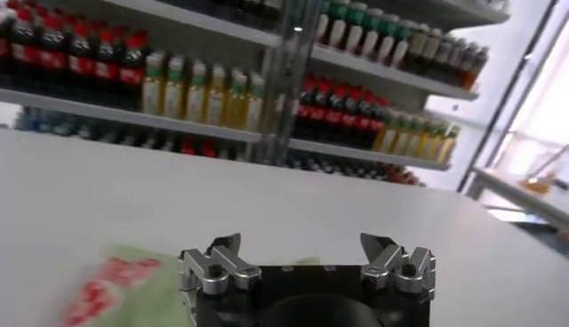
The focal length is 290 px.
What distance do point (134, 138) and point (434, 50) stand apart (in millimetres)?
1300

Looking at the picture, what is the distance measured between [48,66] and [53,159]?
61.6 centimetres

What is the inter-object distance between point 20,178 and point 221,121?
0.73 metres

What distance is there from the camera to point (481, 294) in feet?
1.46

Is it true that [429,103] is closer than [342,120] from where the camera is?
No

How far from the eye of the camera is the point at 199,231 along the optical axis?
1.339 ft

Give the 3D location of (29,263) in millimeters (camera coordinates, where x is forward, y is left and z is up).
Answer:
(293, 257, -96)

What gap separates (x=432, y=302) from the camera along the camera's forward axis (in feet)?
1.29

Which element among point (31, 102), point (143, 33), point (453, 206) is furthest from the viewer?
point (143, 33)

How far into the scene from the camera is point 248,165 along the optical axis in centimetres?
65.2

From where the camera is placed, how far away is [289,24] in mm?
981

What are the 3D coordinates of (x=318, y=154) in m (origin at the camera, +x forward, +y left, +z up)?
(1.468, -0.170, 0.070)

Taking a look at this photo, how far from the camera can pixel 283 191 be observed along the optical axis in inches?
23.04

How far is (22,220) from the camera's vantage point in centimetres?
34.2

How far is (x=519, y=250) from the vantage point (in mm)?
631

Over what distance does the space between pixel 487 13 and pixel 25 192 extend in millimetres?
1666

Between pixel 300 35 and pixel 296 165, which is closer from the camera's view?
pixel 300 35
